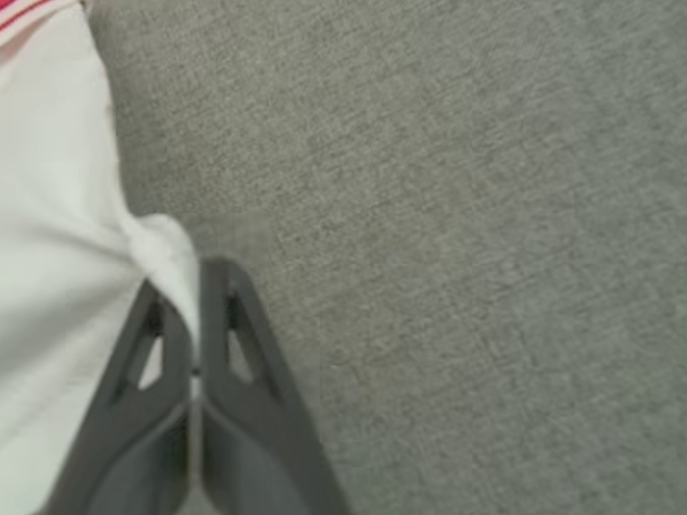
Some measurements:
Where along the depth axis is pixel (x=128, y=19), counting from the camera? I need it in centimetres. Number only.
17.6
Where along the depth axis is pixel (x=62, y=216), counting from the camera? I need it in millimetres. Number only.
119
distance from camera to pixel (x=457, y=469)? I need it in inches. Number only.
4.9
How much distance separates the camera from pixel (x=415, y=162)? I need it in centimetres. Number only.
14.5
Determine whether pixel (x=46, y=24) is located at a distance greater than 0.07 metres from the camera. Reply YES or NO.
YES.
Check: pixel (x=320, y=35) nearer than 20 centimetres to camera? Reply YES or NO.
YES.
